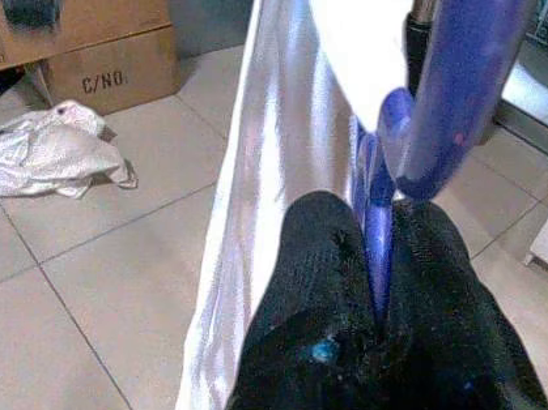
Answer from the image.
<question>Give an estimate of the distance between pixel [9, 127] and pixel [26, 319]. Give it in centimetres.</question>
<answer>52.3 centimeters.</answer>
<question>Which is nearer in depth, pixel [26, 319] or pixel [389, 221]?</question>
<answer>Pixel [389, 221].</answer>
<question>Need to know if pixel [291, 256] is further from the camera than pixel [32, 222]. True or false?</question>
<answer>False.</answer>
<question>what depth is pixel [9, 127] at
Give it in centimetres.</question>
<answer>128.6 centimeters.</answer>
<question>Is the separation between pixel [478, 327] and the camera under 20 centimeters? True or false?</question>
<answer>True.</answer>
<question>Tell me the distance from the viewpoint to pixel [462, 60]. Give it in centimetres.</question>
<answer>5.7 centimeters.</answer>
<question>What's the spatial distance between pixel [478, 327] and pixel [32, 222]? Give it in centimetres.</question>
<answer>118.6 centimeters.</answer>
